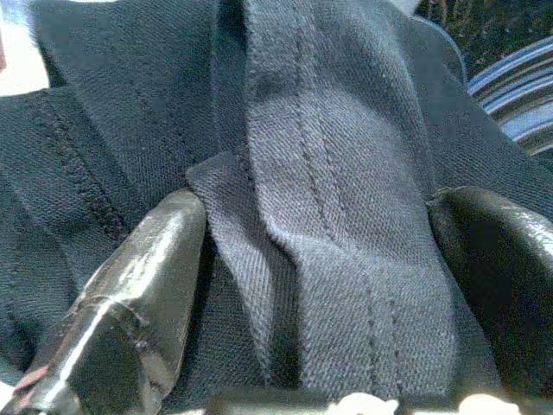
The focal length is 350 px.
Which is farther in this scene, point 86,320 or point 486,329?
point 486,329

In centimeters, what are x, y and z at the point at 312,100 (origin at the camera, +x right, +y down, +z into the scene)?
(0.9, -2.6, 8.6)

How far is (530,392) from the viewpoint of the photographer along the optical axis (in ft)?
0.214

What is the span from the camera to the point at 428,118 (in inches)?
4.51

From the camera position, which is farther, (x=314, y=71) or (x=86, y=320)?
(x=314, y=71)

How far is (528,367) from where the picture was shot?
68 millimetres

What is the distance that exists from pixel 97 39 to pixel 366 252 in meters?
0.099

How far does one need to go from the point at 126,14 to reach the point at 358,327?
0.361ft

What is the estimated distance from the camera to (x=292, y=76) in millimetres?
85

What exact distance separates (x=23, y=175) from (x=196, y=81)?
0.174 ft

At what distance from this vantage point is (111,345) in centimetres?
5.5

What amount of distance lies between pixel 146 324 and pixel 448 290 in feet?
0.218

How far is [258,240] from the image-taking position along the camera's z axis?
0.079 meters

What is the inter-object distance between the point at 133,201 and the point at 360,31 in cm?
7.7

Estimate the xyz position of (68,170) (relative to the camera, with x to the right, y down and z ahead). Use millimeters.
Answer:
(-55, -9, 91)

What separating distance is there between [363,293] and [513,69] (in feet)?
1.791

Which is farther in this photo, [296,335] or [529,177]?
[529,177]

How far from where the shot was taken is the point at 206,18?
107 mm

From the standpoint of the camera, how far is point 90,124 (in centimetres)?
9.4

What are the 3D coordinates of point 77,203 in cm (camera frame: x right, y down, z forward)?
(-5.2, 0.0, 9.0)

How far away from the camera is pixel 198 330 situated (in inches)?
3.24
